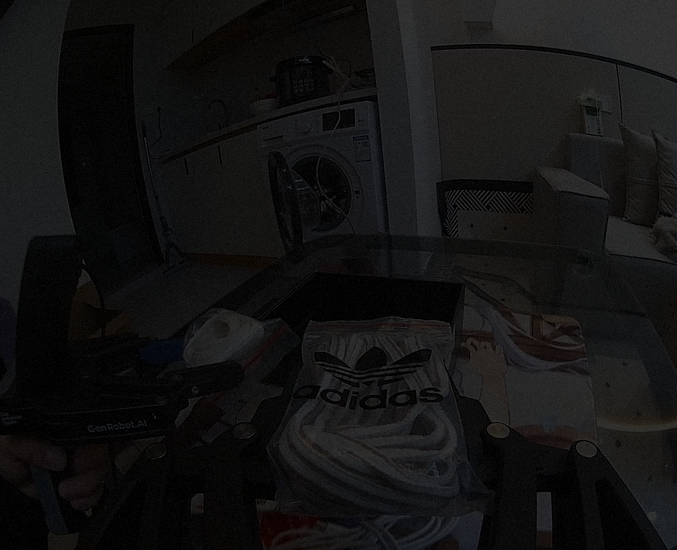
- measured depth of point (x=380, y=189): 1246 mm
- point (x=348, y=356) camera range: 114 mm
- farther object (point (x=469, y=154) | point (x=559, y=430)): point (x=469, y=154)
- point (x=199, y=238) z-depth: 2147 mm
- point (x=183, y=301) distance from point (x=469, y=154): 1830 mm
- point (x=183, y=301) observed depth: 1688 mm
